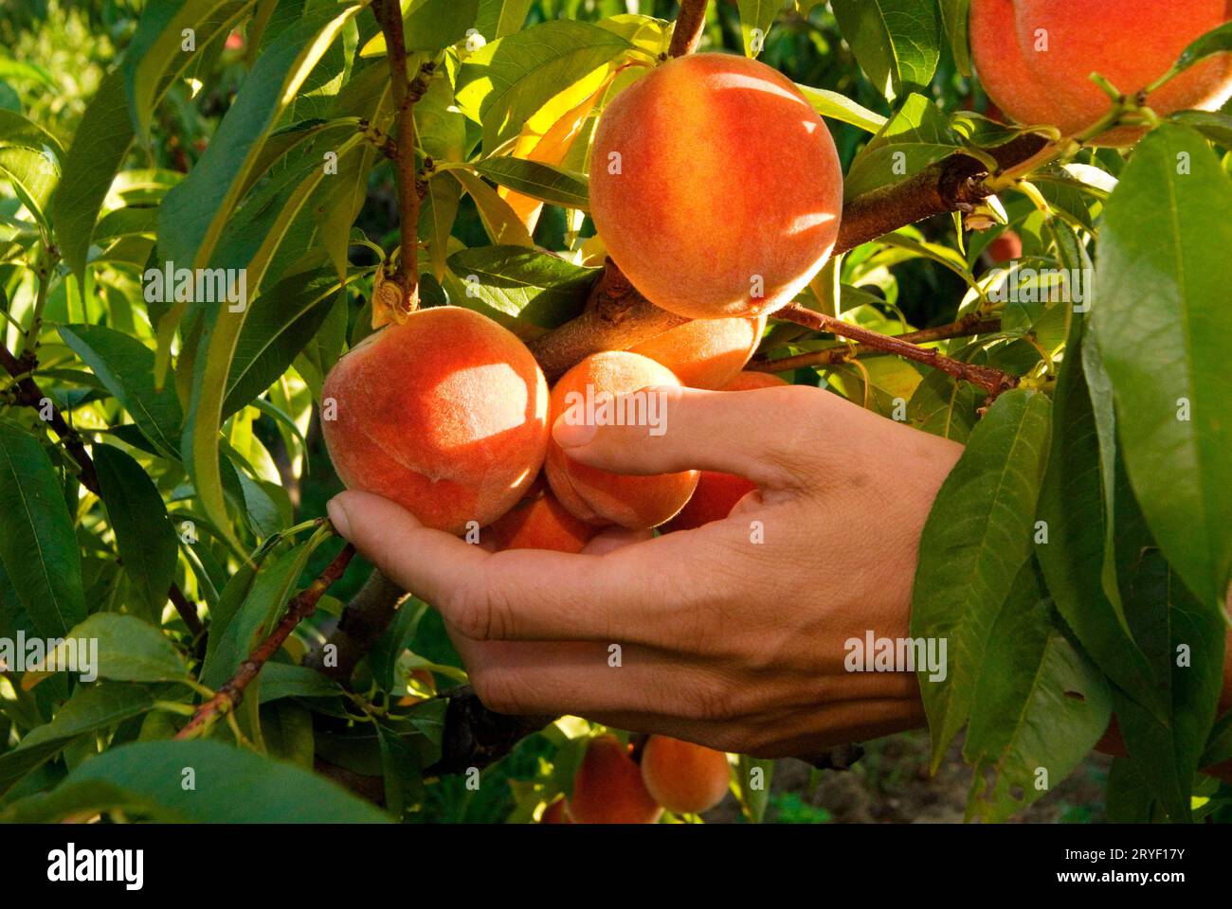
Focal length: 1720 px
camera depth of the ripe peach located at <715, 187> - 460 mm.
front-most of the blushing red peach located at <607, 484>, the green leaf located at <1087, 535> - The green leaf.
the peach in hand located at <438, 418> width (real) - 65 mm.
